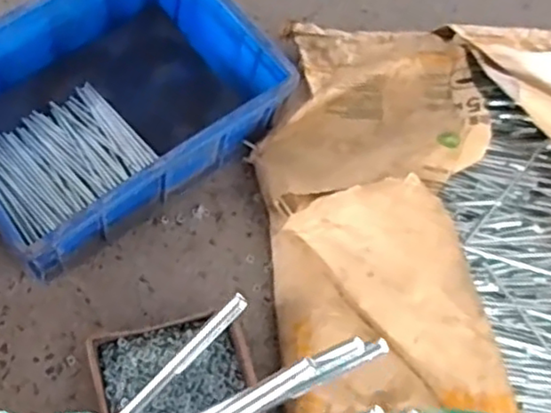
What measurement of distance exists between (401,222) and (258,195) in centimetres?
19.9

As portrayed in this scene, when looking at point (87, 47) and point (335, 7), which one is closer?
point (87, 47)

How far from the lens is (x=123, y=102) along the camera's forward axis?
0.893 metres

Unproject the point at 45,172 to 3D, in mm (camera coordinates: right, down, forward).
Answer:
(-305, -45, 803)

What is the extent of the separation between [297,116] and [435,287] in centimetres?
26.4

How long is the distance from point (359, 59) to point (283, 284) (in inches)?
12.75

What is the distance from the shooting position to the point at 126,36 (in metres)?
0.898

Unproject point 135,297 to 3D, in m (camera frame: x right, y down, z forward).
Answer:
(-0.176, 0.113, 0.782)

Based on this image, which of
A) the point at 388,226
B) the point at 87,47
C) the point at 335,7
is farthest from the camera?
the point at 335,7

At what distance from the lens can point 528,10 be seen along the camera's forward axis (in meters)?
1.078

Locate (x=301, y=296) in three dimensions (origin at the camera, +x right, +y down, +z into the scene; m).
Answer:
(0.026, 0.107, 0.791)

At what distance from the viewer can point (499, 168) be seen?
873 mm

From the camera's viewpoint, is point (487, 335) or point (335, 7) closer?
point (487, 335)

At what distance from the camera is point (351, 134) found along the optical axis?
34.27 inches

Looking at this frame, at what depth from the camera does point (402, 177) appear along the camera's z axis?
2.591ft

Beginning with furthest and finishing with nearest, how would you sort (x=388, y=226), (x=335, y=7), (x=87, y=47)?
(x=335, y=7), (x=87, y=47), (x=388, y=226)

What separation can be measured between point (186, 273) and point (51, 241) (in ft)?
0.655

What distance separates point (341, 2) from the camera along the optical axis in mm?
1006

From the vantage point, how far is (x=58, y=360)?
2.443ft

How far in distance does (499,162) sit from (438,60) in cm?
15.0

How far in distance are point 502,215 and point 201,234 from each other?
14.64 inches

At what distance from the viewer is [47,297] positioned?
0.767 meters

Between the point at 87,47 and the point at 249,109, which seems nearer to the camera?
the point at 249,109
